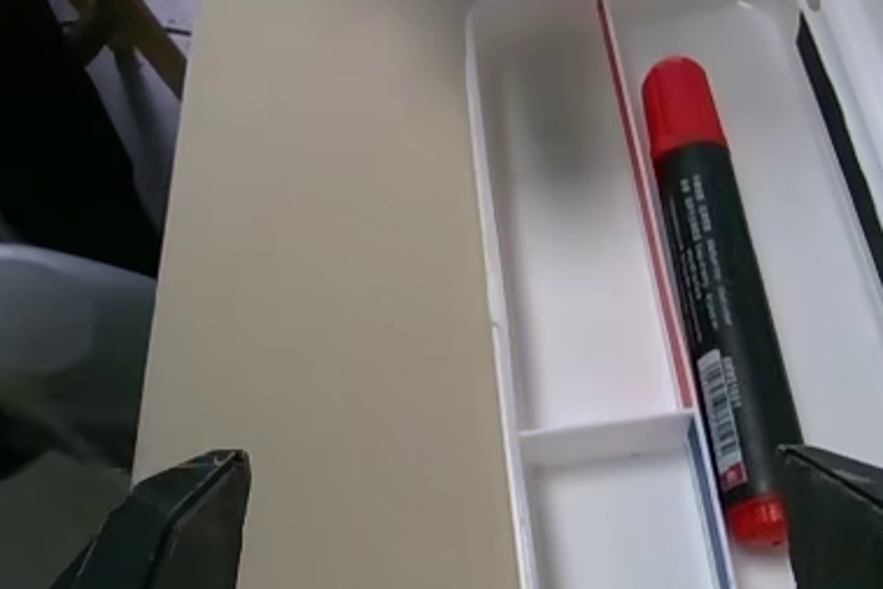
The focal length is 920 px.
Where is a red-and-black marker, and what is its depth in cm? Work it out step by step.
Location: (749, 413)
Opposite edges: (681, 310), (763, 292)
Apparent size = √((763 − 681)² + (310 − 292)²) = 84 px
Actual size ≈ 1.7 cm
Depth = focal length × actual size ÷ apparent size = 920 × 1.7 ÷ 84 = 18.6 cm
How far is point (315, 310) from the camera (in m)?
0.226
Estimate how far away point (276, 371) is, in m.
0.219
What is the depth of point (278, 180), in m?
0.246
